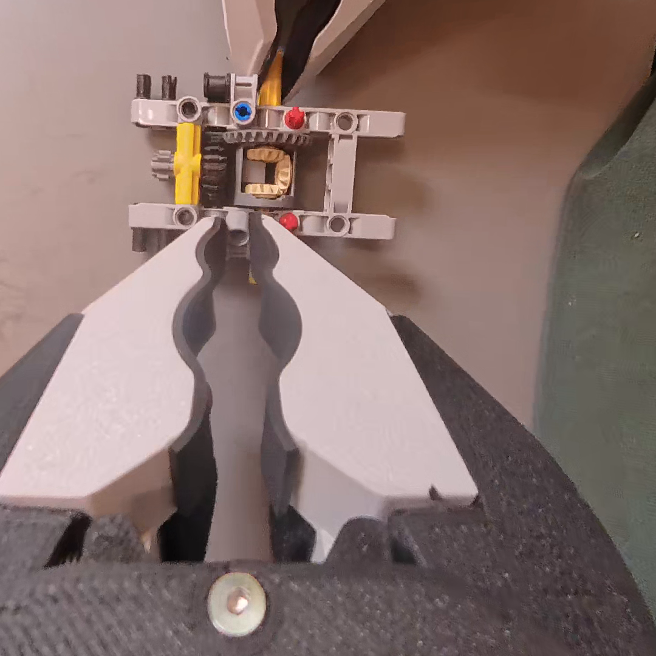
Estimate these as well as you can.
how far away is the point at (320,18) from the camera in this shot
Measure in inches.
5.1 in
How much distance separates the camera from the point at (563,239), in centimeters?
20.9 cm
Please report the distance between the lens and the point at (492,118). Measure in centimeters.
19.3 cm
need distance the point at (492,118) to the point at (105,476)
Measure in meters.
0.188 m
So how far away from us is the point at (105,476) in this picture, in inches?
2.6 in
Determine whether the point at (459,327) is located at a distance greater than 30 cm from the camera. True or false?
false
